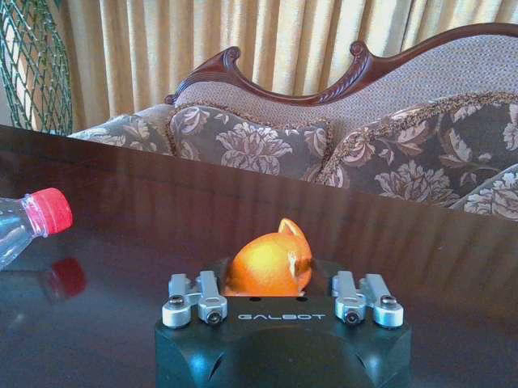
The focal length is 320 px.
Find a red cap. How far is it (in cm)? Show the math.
Position in the image: (53, 214)
Edges: (40, 190), (57, 232)
Apparent span = sqrt((57 - 40)**2 + (232 - 190)**2) = 45 px
Real span ~ 3.2 cm
Distance = focal length * real span / apparent span = 320 * 3.2 / 45 = 22.8 cm
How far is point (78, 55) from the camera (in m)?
2.20
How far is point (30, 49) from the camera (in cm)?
156.4
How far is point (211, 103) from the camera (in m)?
1.40
